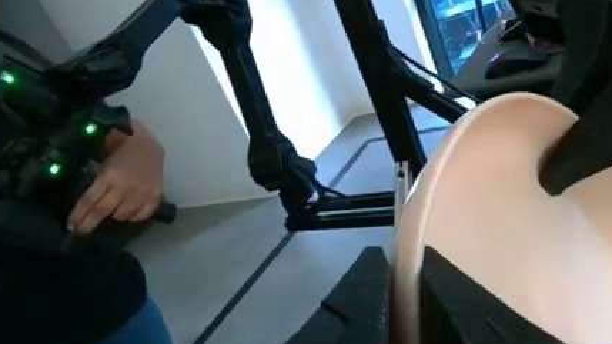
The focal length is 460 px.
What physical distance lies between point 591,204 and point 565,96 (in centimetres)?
4.7

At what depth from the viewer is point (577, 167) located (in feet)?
0.570

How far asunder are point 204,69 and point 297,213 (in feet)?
8.239

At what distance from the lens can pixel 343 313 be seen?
7.1 centimetres

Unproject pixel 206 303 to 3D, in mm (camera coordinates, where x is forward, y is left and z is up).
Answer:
(2525, 528, -703)

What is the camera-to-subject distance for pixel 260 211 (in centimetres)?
330.3

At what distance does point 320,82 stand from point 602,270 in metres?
3.651

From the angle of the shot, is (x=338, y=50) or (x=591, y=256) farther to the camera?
(x=338, y=50)

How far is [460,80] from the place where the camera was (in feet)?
3.192

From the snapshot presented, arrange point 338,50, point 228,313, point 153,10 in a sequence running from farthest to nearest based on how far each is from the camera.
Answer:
point 338,50 → point 228,313 → point 153,10

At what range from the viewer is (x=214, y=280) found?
268.9 centimetres

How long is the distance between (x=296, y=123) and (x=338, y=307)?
351.0 cm

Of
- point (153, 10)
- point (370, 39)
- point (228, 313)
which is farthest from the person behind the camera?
point (228, 313)

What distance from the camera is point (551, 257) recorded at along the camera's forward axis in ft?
0.550

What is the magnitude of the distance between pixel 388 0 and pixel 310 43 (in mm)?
679

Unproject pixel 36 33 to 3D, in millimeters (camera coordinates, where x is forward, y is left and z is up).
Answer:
(3318, 1793, 924)

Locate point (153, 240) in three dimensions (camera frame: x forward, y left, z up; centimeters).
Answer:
(369.4, 116.5, -53.1)

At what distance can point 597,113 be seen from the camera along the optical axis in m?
0.171

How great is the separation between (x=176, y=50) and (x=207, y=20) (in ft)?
8.438

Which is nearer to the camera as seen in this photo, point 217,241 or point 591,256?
point 591,256

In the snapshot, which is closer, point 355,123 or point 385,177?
point 385,177

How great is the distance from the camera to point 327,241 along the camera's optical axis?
255.4cm

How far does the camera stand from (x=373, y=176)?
3086 millimetres
